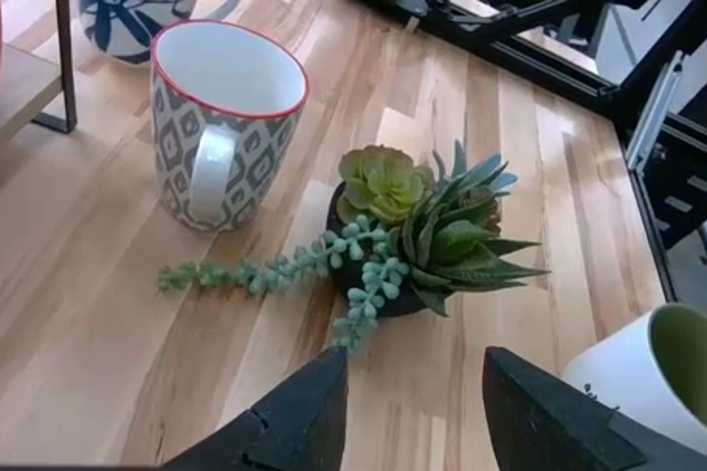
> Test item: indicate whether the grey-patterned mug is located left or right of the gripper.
left
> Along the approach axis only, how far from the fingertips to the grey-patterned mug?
7 inches
